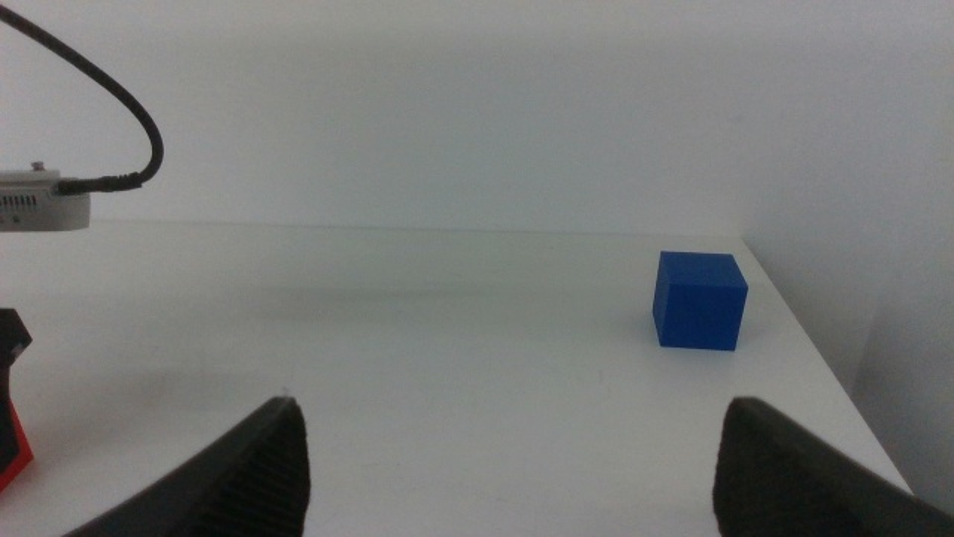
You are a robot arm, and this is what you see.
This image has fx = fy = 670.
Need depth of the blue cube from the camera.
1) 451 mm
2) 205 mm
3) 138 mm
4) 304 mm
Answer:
1
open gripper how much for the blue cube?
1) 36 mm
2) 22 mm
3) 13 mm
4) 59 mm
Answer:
4
